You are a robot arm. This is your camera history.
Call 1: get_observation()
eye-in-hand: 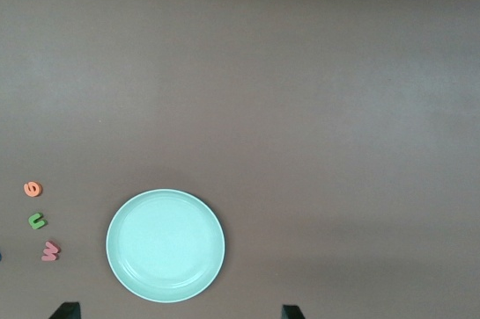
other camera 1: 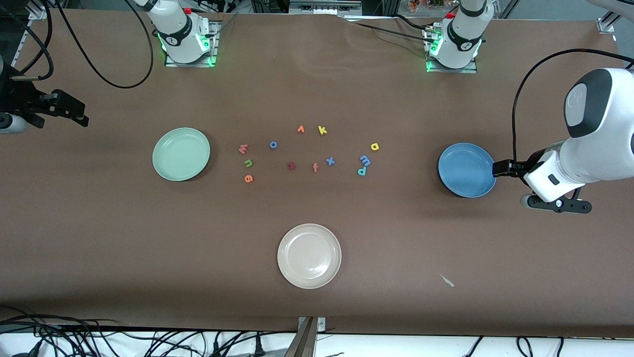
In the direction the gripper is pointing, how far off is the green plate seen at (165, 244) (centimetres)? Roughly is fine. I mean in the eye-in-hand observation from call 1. 42 cm
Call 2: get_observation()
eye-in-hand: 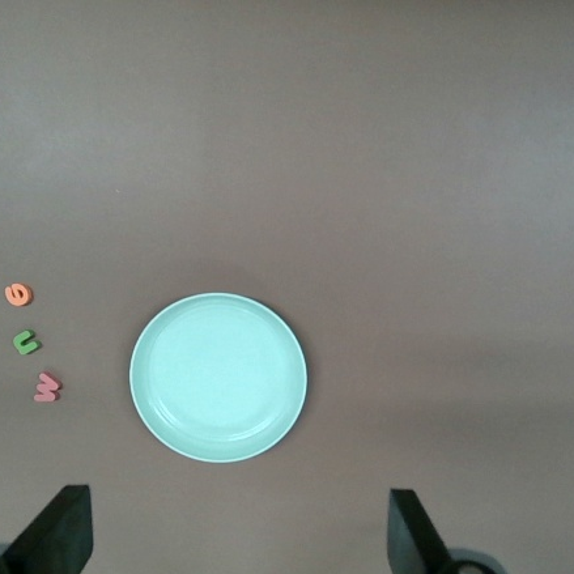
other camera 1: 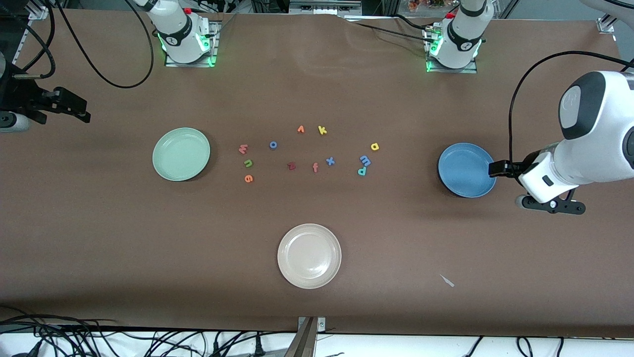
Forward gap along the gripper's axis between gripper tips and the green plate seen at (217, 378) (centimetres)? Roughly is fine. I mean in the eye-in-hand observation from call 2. 42 cm
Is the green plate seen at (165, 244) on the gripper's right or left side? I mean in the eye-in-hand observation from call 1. left
